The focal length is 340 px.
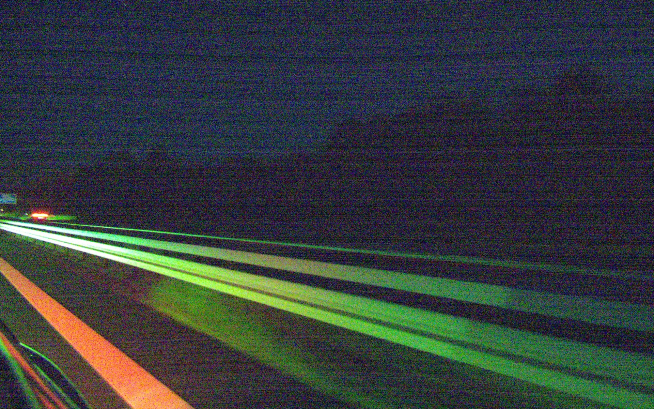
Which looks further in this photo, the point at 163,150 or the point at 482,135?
the point at 163,150

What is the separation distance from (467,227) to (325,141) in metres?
23.7

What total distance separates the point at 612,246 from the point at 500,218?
295 inches

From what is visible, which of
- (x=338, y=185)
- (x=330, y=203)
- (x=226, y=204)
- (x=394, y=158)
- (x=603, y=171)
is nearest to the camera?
(x=603, y=171)

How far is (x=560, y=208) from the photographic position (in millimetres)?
20524

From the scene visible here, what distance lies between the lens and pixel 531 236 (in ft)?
62.4

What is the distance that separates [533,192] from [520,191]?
0.92 meters

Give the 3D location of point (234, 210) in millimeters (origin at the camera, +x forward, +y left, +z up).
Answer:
(46970, 12077, -1010)

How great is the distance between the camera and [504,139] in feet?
86.0

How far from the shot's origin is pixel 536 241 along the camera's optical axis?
18.6m

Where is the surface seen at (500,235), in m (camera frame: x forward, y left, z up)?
(20.00, -10.52, -1.81)

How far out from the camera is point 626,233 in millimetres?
17402

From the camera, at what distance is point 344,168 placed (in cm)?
3626

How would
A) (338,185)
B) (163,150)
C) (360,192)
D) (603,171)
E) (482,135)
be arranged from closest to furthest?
1. (603,171)
2. (482,135)
3. (360,192)
4. (338,185)
5. (163,150)

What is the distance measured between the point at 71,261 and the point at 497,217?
2412cm

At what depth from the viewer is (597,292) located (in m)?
2.15

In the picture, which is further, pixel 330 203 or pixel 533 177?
pixel 330 203

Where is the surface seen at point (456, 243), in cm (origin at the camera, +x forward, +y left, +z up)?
(1989, -789, -230)

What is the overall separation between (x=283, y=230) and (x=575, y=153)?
23225 mm

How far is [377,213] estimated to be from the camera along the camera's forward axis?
1168 inches

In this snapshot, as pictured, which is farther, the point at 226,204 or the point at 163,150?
the point at 163,150

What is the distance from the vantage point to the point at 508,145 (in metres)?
26.2

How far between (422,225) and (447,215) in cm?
239
